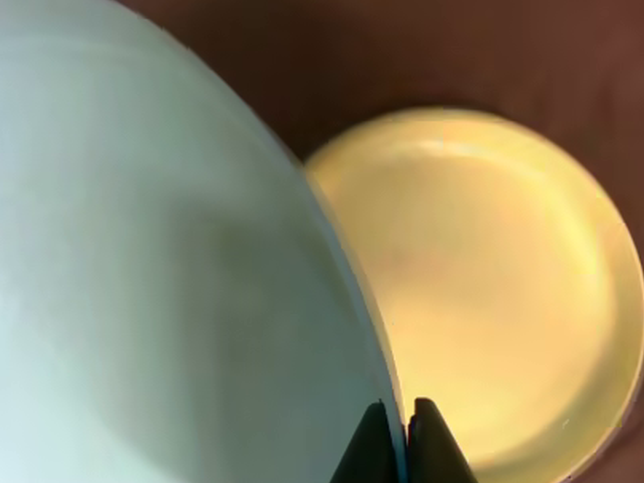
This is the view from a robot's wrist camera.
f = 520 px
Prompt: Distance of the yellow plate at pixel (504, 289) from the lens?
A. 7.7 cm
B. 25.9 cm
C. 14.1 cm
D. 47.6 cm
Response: B

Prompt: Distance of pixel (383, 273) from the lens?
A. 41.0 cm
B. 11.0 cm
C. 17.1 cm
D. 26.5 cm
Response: D

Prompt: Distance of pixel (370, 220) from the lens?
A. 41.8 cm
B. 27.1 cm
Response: B

